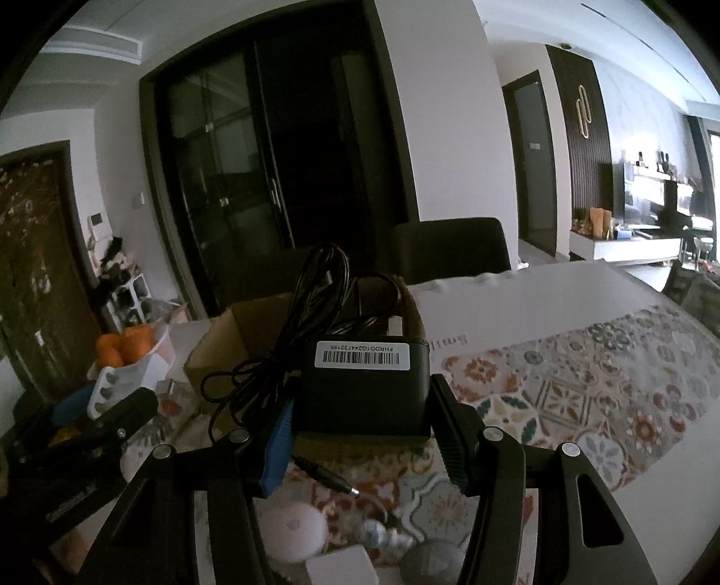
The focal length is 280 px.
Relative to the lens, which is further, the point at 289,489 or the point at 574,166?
the point at 574,166

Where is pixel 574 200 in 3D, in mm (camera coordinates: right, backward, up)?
(2003, -1928, 1042)

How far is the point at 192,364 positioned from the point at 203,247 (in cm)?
163.4

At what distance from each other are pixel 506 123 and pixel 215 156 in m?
1.666

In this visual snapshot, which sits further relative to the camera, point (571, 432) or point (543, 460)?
point (571, 432)

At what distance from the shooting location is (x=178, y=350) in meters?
0.576

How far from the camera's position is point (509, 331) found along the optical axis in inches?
16.94

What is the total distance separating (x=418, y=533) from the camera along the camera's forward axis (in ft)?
0.618

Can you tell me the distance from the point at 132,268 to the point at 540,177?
152.97 inches

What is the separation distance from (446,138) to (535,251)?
86.32 inches

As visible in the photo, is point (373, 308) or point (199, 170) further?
point (199, 170)

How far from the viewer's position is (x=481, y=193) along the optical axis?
4.284 feet

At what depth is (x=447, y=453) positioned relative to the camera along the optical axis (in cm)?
7.8

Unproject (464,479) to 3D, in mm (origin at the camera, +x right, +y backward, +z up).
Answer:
(28, -63, -47)

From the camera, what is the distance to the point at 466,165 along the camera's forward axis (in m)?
1.238

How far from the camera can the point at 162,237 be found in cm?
139.1

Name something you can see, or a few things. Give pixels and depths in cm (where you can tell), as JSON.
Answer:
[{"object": "box", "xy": [225, 347], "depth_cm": 31.1}, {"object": "black power adapter", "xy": [365, 387], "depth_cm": 9.8}, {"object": "small white block", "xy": [342, 567]}, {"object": "patterned runner", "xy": [608, 383]}]

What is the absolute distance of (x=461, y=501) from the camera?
0.681 feet
